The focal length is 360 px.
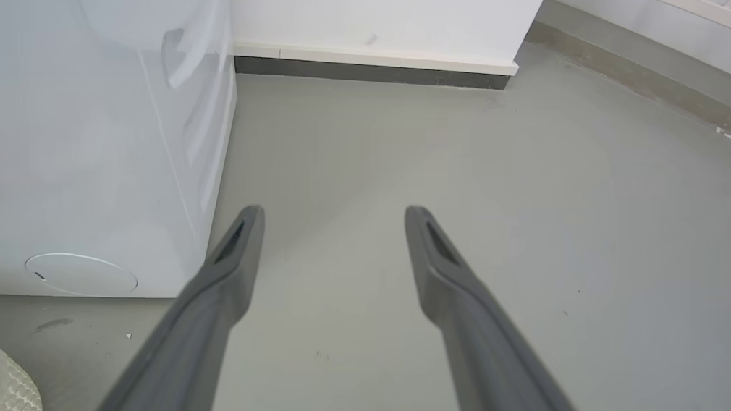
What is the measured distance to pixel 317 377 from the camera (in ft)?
1.431

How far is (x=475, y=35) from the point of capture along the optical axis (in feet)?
2.759

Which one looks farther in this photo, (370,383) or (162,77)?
(370,383)

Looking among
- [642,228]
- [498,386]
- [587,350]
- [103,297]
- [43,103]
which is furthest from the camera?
[642,228]

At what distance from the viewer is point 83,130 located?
0.224 metres

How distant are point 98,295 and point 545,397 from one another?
50.7 cm

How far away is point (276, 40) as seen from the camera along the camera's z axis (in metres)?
0.794

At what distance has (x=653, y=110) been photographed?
101.0 cm

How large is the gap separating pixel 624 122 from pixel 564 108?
15.5cm

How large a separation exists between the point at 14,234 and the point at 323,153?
19.27 inches

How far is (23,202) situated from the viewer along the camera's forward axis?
10.58 inches

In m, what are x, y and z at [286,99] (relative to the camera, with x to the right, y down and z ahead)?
(-0.179, -0.242, 0.793)

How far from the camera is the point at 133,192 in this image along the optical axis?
0.278 metres

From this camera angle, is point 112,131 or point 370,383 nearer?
point 112,131

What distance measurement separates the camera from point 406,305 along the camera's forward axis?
1.702 ft

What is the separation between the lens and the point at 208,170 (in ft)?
1.633

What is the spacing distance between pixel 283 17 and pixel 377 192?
45.1 cm

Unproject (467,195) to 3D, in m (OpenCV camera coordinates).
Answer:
(0.186, -0.021, 0.686)

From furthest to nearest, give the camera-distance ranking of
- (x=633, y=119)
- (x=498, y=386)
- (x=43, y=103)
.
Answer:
(x=633, y=119) → (x=43, y=103) → (x=498, y=386)

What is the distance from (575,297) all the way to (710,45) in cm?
114.3

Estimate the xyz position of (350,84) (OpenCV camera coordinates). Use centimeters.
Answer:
(-3.8, -29.8, 87.0)

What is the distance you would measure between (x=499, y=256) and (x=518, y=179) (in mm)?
211

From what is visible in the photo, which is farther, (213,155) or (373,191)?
(373,191)
